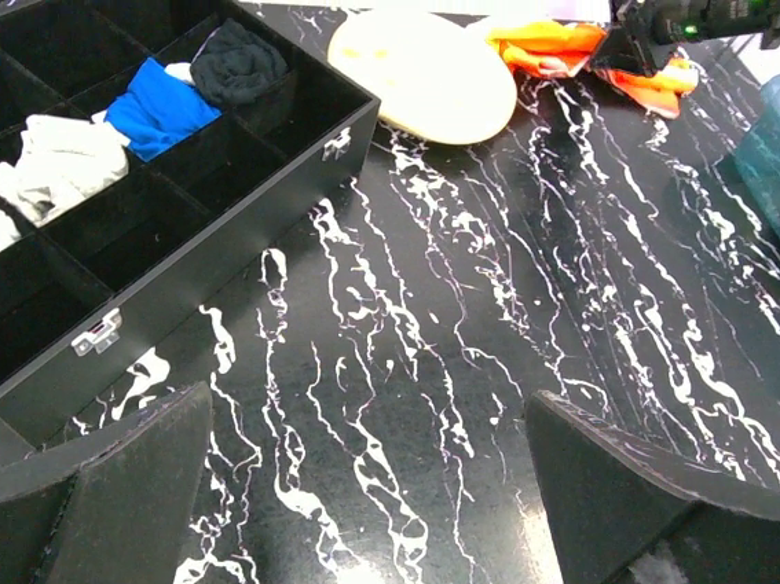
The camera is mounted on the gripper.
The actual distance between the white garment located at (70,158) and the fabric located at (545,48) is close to 528 millimetres.
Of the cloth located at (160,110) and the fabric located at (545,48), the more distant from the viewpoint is the fabric.
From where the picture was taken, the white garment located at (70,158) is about 354 millimetres away.
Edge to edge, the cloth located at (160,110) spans 67 millimetres.
